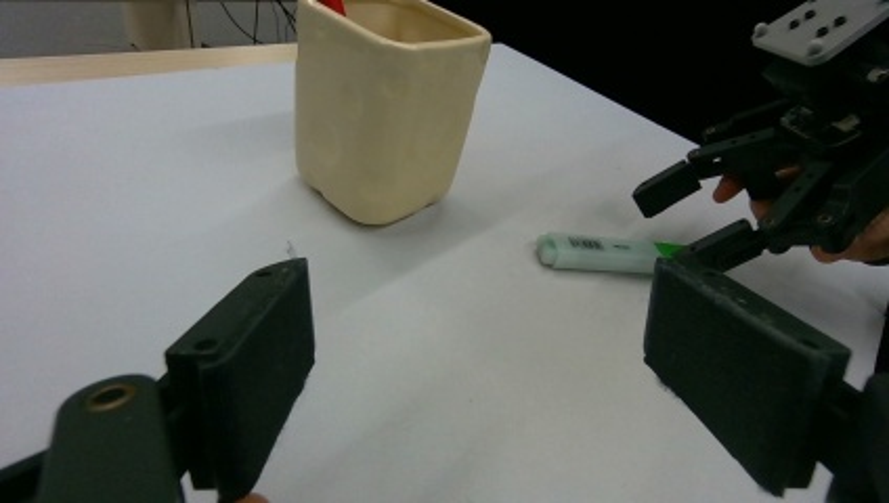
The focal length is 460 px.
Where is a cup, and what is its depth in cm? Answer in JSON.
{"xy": [391, 57], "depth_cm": 20.4}
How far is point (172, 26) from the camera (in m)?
1.529
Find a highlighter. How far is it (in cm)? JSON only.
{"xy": [575, 252], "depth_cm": 28.7}
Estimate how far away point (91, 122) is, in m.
0.296
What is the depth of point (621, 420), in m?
0.215
